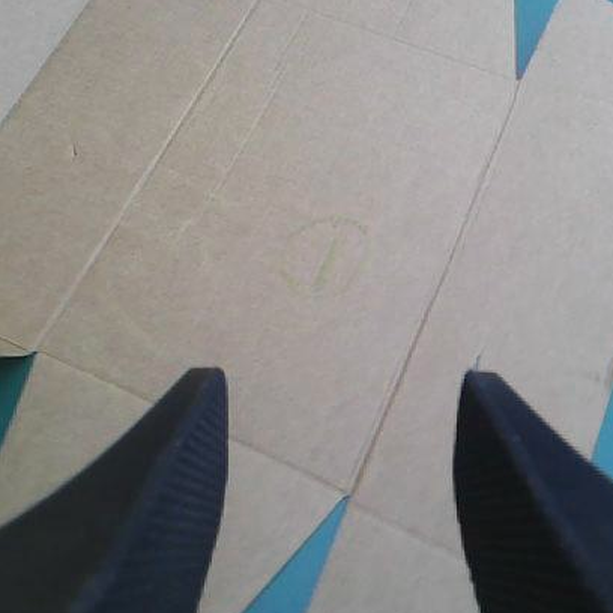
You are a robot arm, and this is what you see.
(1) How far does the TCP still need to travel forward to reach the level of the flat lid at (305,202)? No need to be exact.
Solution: 32cm
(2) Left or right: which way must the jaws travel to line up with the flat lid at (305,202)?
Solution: left
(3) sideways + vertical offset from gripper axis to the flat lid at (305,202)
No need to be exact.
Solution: left: 2cm; down: 7cm
